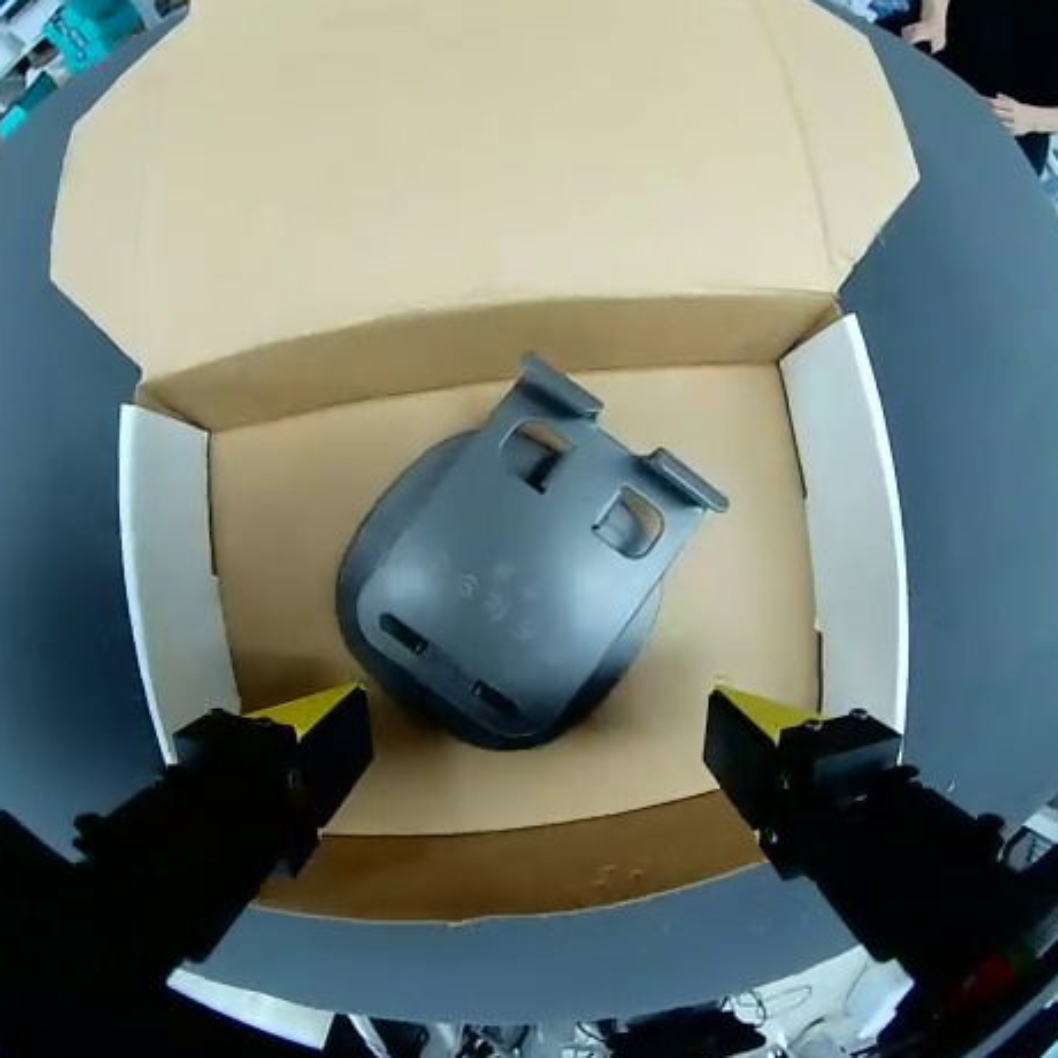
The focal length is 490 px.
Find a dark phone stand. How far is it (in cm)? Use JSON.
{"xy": [511, 585], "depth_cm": 10.9}
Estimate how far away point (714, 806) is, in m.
0.123
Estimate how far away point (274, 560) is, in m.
0.127
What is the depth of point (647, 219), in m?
0.090
